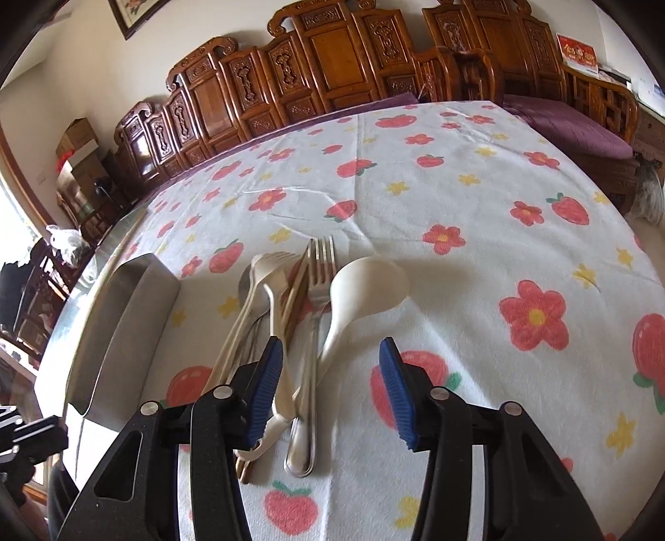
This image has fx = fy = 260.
Estimate the true distance between the steel fork @ 310,357 and the tablecloth @ 478,258. -> approximately 14.4 cm
Estimate the true distance between the point at 139,201 and the point at 242,104. -> approximately 103.9 cm
Estimate the true distance between the point at 207,130 and the point at 313,289. -> approximately 143.7 cm
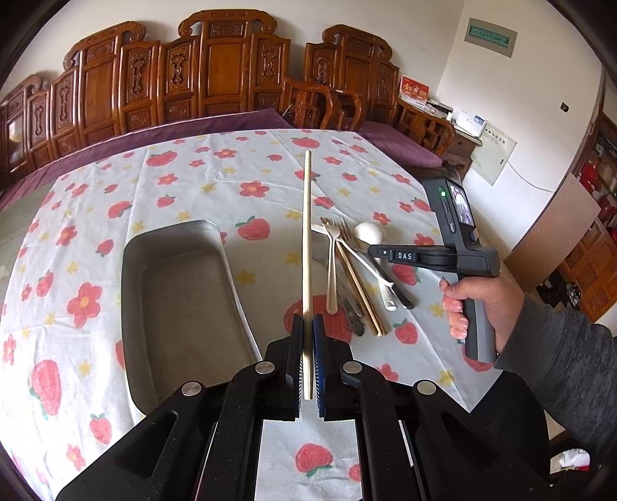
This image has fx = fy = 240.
Estimate the true distance between the point at 376,353 and the empty metal tray @ 132,269. -> approximately 30.6 cm
Estimate the true distance between the point at 183,265 and the point at 232,73. -> approximately 117.6 cm
Estimate the true distance between the point at 147,363 and the point at 498,305. -> approximately 37.1 cm
